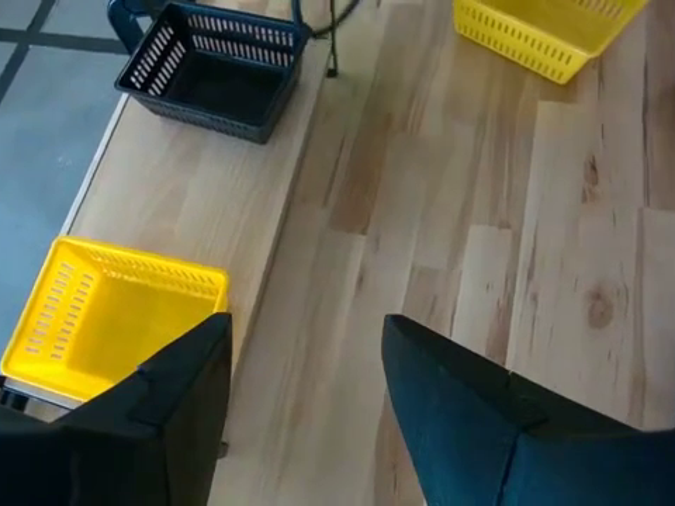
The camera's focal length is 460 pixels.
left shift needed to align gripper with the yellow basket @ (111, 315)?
Yes.
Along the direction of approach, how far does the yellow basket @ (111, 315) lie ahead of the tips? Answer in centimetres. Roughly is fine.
26
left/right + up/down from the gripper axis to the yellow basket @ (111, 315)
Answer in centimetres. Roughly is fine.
left: 15, down: 13
